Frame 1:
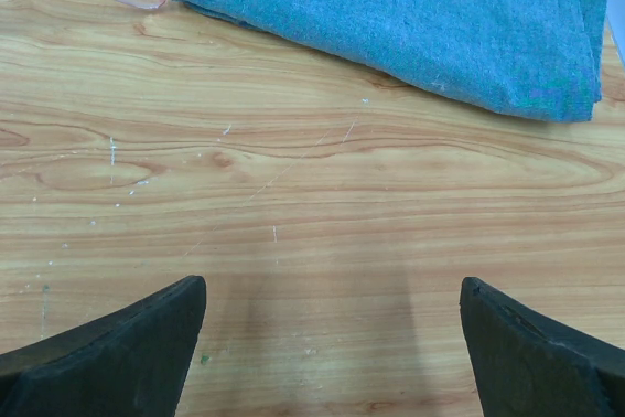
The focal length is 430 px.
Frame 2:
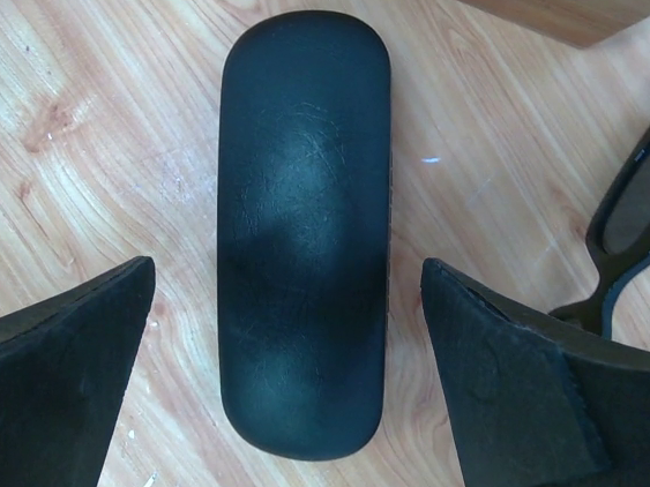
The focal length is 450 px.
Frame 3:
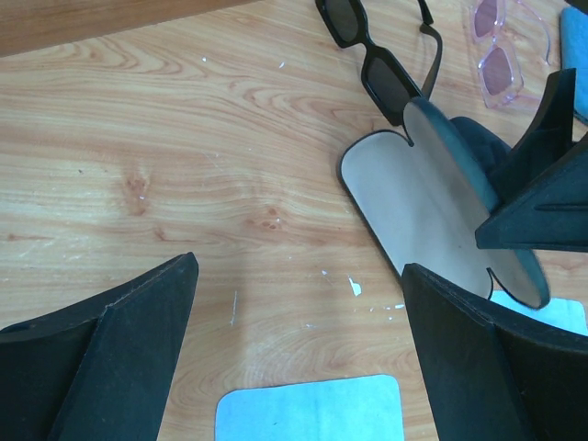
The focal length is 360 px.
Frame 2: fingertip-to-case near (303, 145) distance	4 cm
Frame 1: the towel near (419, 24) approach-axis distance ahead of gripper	15 cm
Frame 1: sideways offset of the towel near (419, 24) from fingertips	4 cm to the right
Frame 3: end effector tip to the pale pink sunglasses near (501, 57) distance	37 cm
